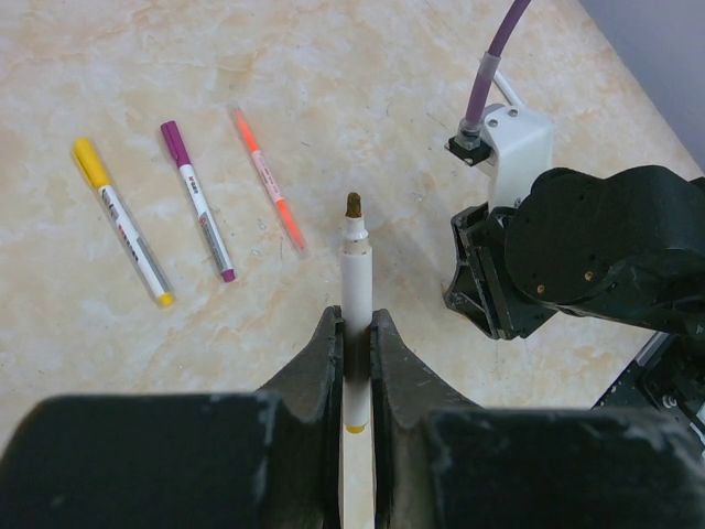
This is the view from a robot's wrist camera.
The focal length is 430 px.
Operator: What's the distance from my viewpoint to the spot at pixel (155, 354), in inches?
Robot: Approximately 11.9 in.
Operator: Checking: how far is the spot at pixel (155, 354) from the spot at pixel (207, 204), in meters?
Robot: Roughly 0.122 m in a straight line.
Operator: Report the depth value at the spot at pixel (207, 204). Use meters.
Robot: Around 0.346 m.
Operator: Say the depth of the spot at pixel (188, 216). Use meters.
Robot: It's 0.337 m away.
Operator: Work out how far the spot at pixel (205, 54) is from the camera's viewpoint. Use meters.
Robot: Its depth is about 0.385 m.
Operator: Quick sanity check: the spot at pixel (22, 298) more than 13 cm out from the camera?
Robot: yes
